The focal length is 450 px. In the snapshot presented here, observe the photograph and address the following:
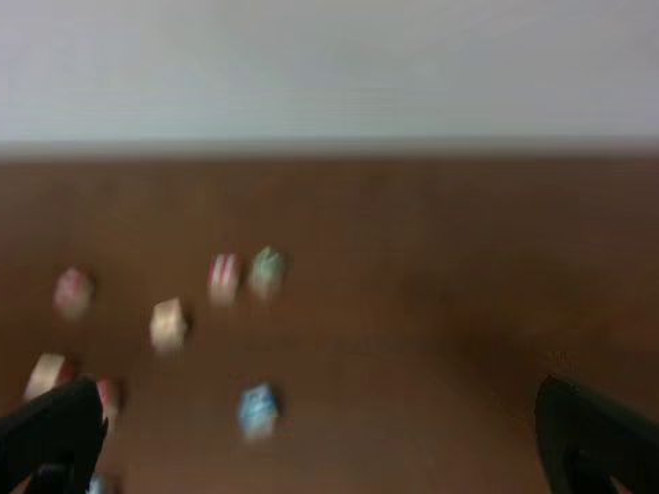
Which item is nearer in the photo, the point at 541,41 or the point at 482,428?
the point at 482,428

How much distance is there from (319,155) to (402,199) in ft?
0.541

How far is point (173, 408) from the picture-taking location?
0.492 metres

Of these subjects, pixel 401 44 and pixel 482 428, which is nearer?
pixel 482 428

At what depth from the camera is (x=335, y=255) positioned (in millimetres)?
612

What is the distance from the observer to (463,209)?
65.2cm

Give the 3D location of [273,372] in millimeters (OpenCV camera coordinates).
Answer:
(-65, 145, 512)

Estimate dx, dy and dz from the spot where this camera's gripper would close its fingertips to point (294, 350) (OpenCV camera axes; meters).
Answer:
(-0.038, 0.088, 0.433)

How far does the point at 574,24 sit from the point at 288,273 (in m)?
0.516

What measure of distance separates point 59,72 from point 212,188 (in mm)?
341

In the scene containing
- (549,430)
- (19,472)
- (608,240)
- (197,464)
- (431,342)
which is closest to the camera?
(19,472)

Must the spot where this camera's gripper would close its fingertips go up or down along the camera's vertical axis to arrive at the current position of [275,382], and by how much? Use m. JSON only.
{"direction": "down", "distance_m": 0.119}

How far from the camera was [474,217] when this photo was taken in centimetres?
64.2

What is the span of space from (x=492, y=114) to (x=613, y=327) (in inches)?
14.64

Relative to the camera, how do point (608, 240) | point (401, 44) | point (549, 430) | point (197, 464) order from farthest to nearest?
point (401, 44) > point (608, 240) > point (197, 464) > point (549, 430)

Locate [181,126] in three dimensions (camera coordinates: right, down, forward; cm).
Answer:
(-26.9, -21.9, 79.8)

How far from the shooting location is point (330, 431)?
470mm

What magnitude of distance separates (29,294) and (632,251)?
810 mm

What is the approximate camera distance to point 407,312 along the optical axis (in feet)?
1.815

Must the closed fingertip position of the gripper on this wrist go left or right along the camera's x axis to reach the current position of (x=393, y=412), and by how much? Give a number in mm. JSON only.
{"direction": "right", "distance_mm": 72}

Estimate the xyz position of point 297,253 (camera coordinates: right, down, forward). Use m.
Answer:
(-0.045, 0.008, 0.617)

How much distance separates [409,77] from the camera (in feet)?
2.268

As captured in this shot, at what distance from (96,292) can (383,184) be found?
0.440 meters

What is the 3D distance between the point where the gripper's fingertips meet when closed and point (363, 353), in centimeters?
43.9

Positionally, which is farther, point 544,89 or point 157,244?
point 544,89

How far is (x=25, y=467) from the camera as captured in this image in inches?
2.78

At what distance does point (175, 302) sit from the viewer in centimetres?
54.4
